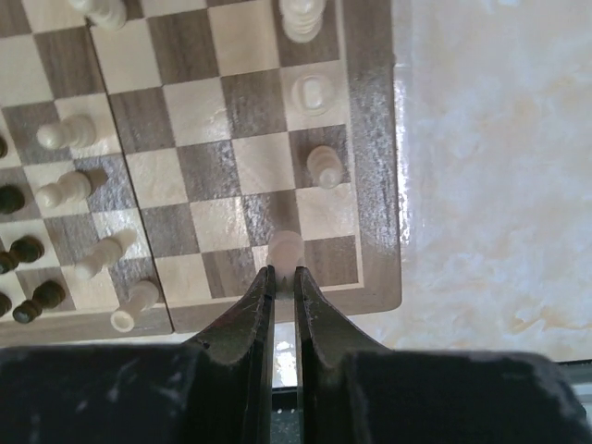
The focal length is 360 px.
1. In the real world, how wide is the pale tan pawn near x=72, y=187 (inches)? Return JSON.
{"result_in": 0.5}
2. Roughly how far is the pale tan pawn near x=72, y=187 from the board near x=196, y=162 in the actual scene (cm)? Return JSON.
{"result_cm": 6.5}
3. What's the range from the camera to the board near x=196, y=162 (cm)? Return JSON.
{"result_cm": 19.3}
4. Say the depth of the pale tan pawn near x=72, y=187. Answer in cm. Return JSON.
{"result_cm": 18.7}
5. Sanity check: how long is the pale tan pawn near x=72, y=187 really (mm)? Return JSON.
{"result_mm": 28}
